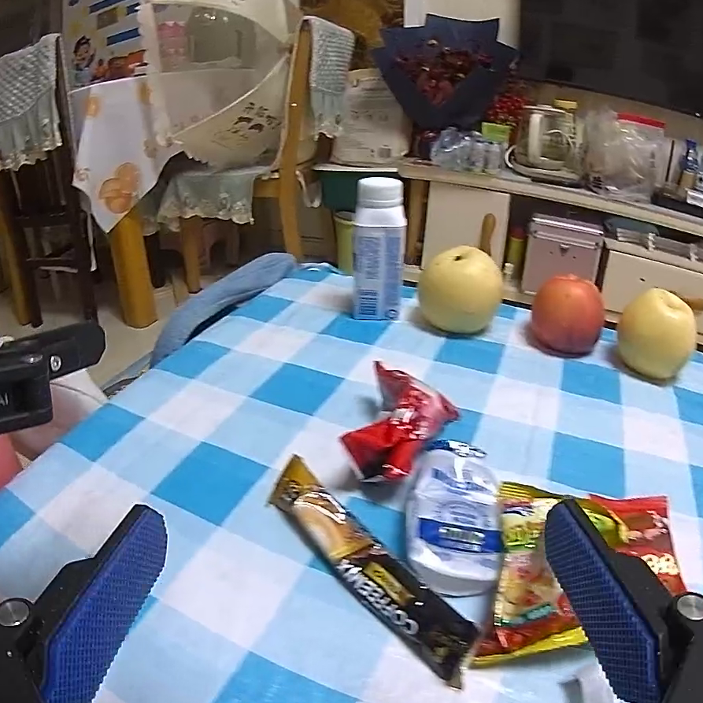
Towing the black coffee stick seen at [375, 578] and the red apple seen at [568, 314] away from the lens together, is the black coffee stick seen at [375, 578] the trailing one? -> yes
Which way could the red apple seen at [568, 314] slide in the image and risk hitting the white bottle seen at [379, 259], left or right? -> left
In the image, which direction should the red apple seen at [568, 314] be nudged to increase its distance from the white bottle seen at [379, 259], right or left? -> right
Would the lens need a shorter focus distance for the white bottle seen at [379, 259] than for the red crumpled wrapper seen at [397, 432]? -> no
